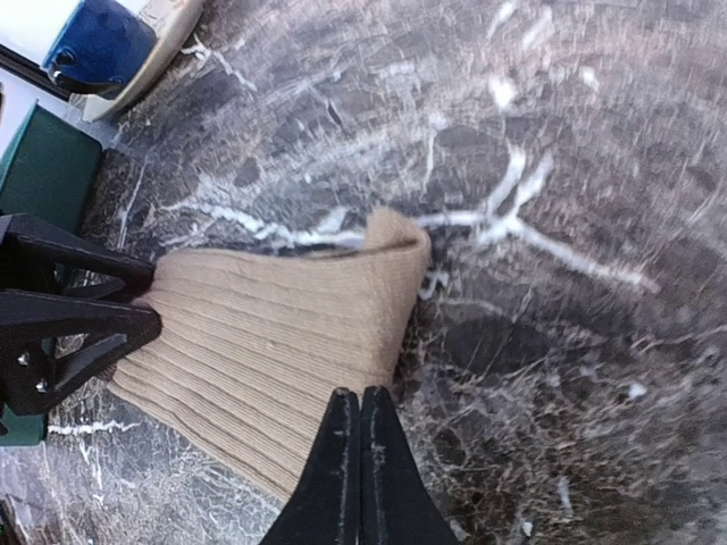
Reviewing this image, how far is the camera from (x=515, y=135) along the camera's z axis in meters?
0.110

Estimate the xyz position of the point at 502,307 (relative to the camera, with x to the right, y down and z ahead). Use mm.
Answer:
(41, 9, 100)

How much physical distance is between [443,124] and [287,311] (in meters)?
0.083

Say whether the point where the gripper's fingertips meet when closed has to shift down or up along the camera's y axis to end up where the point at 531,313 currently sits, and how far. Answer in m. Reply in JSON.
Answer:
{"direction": "up", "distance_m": 0.019}

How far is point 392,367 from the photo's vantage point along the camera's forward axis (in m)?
0.110

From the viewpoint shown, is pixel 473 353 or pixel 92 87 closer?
pixel 473 353

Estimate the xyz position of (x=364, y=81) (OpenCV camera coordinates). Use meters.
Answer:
(0.005, -0.080, 0.149)

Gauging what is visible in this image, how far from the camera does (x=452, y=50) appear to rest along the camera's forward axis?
130 millimetres

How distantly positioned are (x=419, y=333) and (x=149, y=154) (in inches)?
9.02

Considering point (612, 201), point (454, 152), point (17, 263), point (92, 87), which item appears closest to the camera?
point (612, 201)

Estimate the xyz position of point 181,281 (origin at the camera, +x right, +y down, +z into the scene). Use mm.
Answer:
(-77, 3, 164)

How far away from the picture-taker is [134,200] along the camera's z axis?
0.759 feet

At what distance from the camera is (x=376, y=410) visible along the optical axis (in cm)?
6.8

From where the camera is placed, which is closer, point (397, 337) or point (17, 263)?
point (397, 337)

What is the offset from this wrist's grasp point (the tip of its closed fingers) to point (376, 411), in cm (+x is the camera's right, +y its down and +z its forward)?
(0.3, -0.5, -1.3)

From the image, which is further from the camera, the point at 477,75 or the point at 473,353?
the point at 477,75

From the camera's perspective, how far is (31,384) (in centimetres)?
12.7

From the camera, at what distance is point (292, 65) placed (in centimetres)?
17.9

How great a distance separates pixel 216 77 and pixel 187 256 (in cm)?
12.9

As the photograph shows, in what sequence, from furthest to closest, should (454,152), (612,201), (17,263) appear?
(17,263)
(454,152)
(612,201)

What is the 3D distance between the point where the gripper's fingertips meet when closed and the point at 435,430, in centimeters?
3.2

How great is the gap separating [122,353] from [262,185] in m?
0.098

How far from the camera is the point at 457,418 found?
0.098 m

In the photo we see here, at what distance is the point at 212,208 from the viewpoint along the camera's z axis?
17.8 cm

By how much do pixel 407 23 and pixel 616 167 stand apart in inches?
4.34

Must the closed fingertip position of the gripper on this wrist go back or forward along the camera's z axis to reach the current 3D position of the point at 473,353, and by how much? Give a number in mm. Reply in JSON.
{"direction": "forward", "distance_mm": 20}

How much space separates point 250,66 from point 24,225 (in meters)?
0.151
